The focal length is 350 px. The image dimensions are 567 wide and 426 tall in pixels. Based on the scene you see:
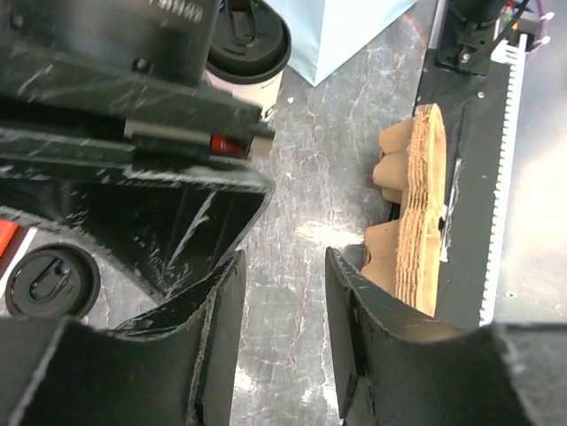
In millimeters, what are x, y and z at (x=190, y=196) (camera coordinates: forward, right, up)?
(119, -34, 6)

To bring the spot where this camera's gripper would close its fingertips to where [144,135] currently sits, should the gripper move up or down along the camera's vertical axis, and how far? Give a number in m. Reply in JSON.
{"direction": "up", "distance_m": 0.040}

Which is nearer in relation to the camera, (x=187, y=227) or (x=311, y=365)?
(x=187, y=227)

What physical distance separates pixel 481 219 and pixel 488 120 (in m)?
0.133

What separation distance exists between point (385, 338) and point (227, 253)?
0.304 ft

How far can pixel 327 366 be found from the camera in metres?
0.351

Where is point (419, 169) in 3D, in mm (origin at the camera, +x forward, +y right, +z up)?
(311, 118, 40)

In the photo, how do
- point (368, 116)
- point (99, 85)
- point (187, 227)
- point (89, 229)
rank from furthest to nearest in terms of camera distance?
point (368, 116), point (187, 227), point (89, 229), point (99, 85)

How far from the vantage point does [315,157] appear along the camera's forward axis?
0.411 m

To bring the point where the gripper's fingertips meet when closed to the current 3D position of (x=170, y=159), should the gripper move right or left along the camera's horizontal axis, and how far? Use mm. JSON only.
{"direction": "left", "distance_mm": 34}

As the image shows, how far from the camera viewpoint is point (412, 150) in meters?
0.316

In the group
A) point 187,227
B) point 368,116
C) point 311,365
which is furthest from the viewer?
point 368,116

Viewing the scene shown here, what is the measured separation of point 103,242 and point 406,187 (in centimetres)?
27.8

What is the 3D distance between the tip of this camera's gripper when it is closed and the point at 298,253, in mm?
232

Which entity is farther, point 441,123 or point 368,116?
point 368,116

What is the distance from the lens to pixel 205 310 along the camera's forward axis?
0.086 meters

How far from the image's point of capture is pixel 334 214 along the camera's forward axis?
1.291ft

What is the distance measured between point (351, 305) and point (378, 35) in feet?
1.534

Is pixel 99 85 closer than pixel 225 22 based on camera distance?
Yes

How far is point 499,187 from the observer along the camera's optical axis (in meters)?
0.409

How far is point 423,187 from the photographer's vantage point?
1.028 feet

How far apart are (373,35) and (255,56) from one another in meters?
0.229

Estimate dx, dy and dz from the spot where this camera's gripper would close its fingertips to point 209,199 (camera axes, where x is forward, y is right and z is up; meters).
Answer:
(-0.031, -0.025, 0.024)

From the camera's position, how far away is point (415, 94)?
0.441 m

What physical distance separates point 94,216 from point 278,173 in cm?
30.7

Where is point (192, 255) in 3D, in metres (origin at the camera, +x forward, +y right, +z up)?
(0.135, -0.037, -0.016)

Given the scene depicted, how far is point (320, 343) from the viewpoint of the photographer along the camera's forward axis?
14.04 inches
